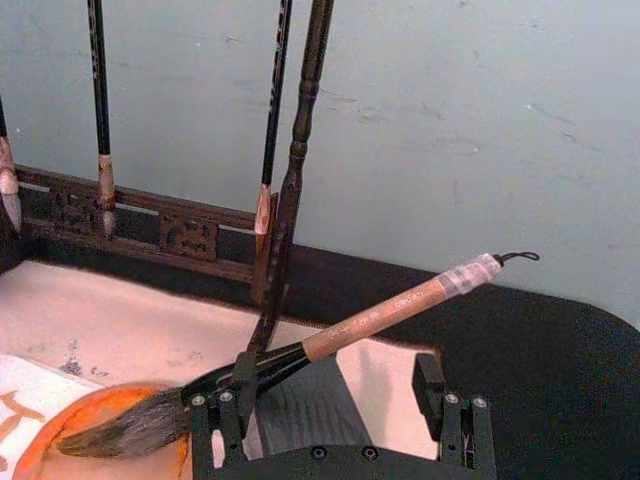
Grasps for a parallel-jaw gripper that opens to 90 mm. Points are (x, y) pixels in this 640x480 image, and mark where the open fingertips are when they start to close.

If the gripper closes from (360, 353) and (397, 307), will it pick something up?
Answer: No

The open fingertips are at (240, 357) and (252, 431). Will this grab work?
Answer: No

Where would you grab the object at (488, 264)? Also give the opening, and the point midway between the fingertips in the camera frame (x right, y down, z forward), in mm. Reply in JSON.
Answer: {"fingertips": [[347, 299], [396, 375]], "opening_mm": 60, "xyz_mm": [28, 50, 214]}

